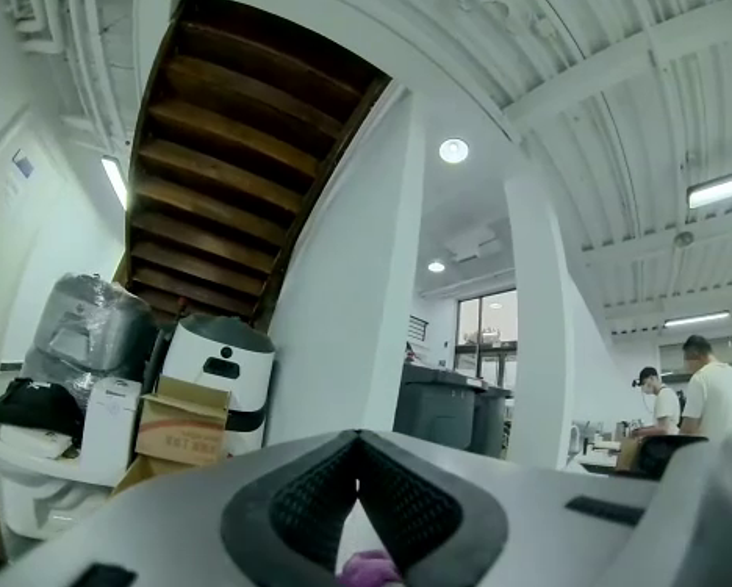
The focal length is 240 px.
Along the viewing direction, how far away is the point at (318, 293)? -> Estimated at 1.16 m.
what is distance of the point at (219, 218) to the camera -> Around 1.46 m.
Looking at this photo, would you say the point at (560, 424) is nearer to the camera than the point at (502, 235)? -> Yep.
